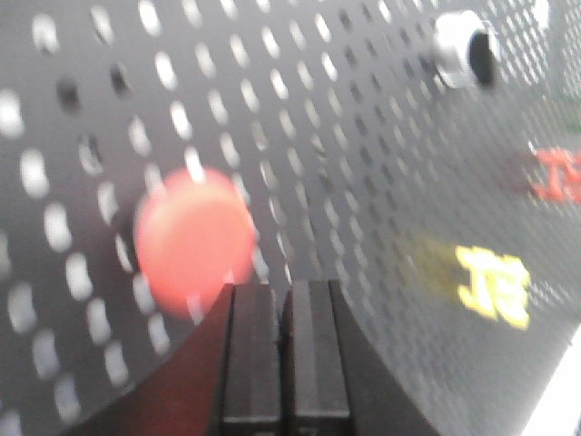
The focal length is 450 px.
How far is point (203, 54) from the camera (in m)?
0.155
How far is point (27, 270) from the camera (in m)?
0.128
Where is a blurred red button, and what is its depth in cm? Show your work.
Pixel: (192, 240)
Edges: (145, 279), (243, 199)
Span in the image = √((243 − 145)² + (279 − 199)²) = 127 px
Actual span ≈ 4.1 cm
Distance from the camera = focal length × actual span ÷ span in the image = 450 × 4.1 ÷ 127 = 14.5 cm
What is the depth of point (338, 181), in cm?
21.3
